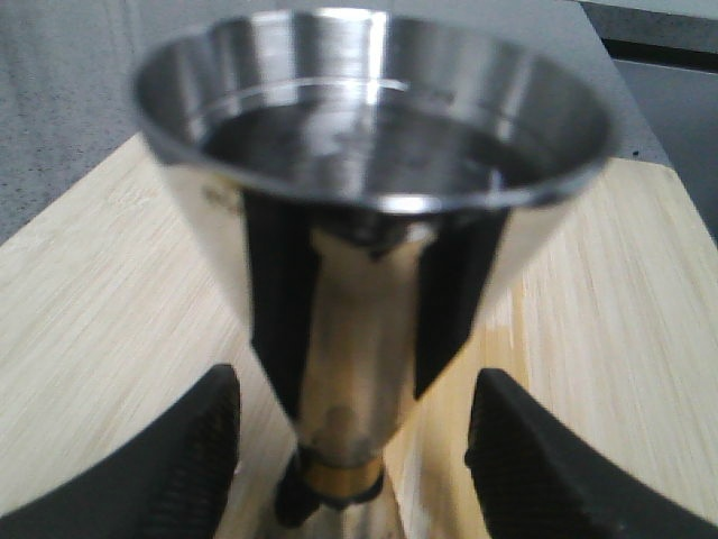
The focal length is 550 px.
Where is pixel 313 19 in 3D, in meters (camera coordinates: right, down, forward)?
(-0.008, -0.037, 0.092)

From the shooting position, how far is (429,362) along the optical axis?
8.0cm

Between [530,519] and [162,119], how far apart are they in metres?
0.081

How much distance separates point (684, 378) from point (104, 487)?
0.178 m

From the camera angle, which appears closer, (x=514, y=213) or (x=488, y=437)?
(x=514, y=213)

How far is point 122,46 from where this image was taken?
43.3 centimetres

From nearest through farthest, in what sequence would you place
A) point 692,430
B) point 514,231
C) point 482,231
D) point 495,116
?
point 482,231, point 495,116, point 514,231, point 692,430

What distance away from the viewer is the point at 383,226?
58 millimetres

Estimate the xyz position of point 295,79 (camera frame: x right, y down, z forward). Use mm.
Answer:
(-11, -29, 96)

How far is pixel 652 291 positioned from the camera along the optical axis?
0.215 meters

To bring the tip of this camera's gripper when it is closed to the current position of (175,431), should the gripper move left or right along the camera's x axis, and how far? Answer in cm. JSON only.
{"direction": "left", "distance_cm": 2.6}

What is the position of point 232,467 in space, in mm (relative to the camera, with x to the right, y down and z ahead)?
(-25, 43, 109)

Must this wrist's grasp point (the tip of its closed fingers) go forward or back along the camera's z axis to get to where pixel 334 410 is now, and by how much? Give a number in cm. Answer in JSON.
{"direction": "back", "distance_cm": 3.4}

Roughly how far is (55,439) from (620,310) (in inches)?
7.38

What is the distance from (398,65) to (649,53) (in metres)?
0.748

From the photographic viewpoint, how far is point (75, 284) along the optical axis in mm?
195

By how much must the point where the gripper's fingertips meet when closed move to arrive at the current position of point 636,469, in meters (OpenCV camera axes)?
(0.076, 0.028, 0.036)

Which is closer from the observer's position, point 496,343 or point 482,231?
point 482,231

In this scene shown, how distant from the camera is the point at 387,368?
7.6cm

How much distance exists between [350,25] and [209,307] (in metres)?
0.124

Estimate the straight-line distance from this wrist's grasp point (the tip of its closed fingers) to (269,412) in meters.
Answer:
0.052

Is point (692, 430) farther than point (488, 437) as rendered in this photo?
Yes

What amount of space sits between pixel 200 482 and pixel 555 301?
155 millimetres

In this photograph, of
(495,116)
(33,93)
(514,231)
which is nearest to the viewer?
(495,116)

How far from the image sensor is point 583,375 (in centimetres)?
17.8

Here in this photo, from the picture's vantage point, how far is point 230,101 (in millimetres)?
92

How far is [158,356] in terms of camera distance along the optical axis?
6.80 inches
